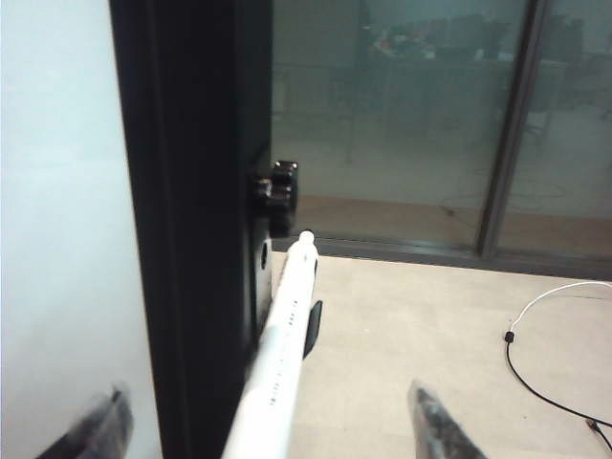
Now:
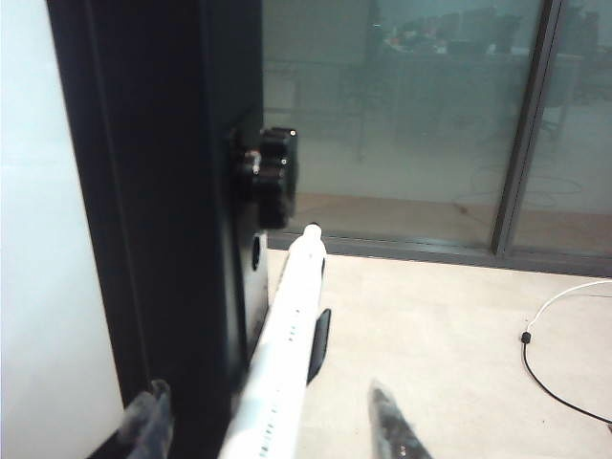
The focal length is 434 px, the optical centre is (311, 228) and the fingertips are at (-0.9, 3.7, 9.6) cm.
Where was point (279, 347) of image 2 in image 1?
[282, 328]
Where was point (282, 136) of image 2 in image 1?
[287, 169]
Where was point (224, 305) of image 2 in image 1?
[242, 295]
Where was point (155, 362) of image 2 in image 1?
[186, 339]
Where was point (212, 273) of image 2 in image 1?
[236, 270]
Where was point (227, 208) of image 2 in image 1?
[246, 222]
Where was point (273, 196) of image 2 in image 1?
[281, 214]
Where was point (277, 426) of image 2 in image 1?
[282, 386]
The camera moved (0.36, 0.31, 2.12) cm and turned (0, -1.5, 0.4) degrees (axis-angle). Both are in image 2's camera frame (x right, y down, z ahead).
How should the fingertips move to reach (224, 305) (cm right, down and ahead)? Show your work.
In image 1: (242, 295)
Lens distortion: small
With the camera's turn undone = (242, 295) rotated by (0, 1.5, -0.4) degrees = (254, 295)
Disparity in x = 254 − 224 = 30 px
Pixels from centre = 254 − 311 = -57 px
Depth = (focal length × move right − pixels from centre × move ahead) / disparity = (434 × 0.36 − (-57) × 2.12) / 30 = (156.24 − (-120.84)) / 30 = 277.08 / 30 = 9.2 cm
Right of the camera = (x − centre x) × depth / focal length = (224 − 311) × 9.2 / 434 = -1.8 cm
Down from the camera = (y − centre y) × depth / focal length = (305 − 228) × 9.2 / 434 = 1.6 cm
Offset = (right, down, depth) − fingertips = (-1.8, 1.6, 9.2) − (-0.9, 3.7, 9.6) = (-0.9, -2.1, -0.4) cm
Would closing now pinch that exact spot? no
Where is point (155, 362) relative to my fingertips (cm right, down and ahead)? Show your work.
In image 1: (186, 339)
Lens distortion: small
With the camera's turn undone = (186, 339) rotated by (0, 1.5, -0.4) degrees = (199, 339)
Disparity in x = 199 − 155 = 44 px
Pixels from centre = 199 − 311 = -112 px
Depth = (focal length × move right − pixels from centre × move ahead) / disparity = (434 × 0.36 − (-112) × 2.12) / 44 = (156.24 − (-237.44)) / 44 = 393.68 / 44 = 8.9 cm
Right of the camera = (x − centre x) × depth / focal length = (155 − 311) × 8.9 / 434 = -3.2 cm
Down from the camera = (y − centre y) × depth / focal length = (362 − 228) × 8.9 / 434 = 2.7 cm
Offset = (right, down, depth) − fingertips = (-3.2, 2.7, 8.9) − (-0.9, 3.7, 9.6) = (-2.3, -1.0, -0.7) cm
Would closing now pinch that exact spot? maybe
